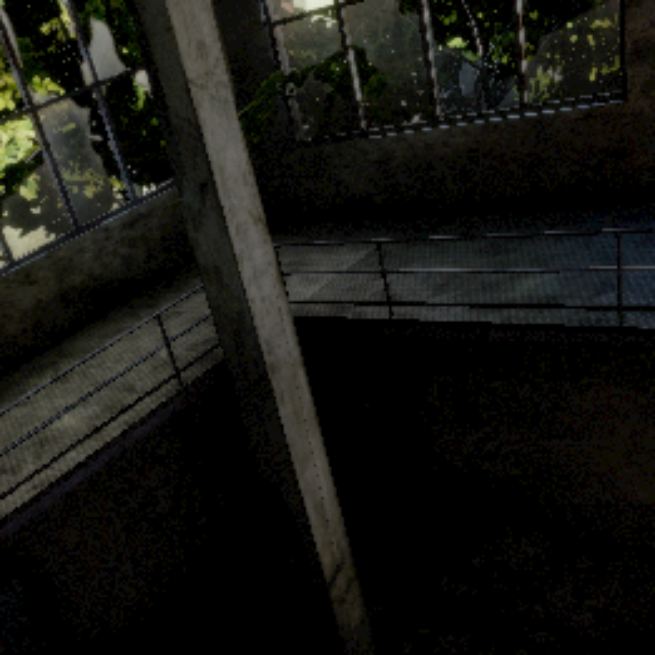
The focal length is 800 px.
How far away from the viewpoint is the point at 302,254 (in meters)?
9.40

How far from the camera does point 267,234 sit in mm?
6787

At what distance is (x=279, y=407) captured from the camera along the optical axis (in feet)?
23.0

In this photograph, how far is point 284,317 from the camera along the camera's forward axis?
23.0ft

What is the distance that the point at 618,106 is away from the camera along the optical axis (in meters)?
8.00

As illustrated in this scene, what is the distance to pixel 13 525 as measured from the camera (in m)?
5.52

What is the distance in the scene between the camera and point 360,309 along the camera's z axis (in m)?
7.44

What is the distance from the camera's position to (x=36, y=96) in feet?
62.4

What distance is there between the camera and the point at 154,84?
632cm

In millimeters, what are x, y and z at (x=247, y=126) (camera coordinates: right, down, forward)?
(-1077, -2333, 10367)

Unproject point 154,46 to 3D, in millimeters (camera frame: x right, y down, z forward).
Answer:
(-1289, -1930, 6065)
